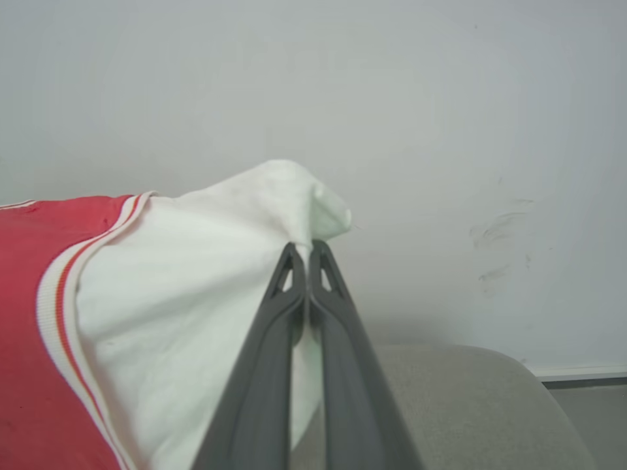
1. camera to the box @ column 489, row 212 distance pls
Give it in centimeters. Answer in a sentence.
The camera can't see the box from here.
